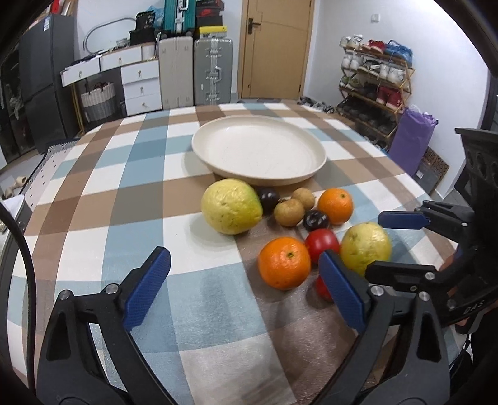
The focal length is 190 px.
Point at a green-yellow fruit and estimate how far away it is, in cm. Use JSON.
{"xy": [230, 206], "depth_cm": 16.7}
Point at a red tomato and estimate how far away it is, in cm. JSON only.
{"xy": [319, 241], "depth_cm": 16.1}
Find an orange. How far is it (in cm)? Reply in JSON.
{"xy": [284, 262], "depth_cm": 14.2}
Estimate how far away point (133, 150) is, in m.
0.317
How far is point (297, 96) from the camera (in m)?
2.477
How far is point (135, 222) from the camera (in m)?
0.199
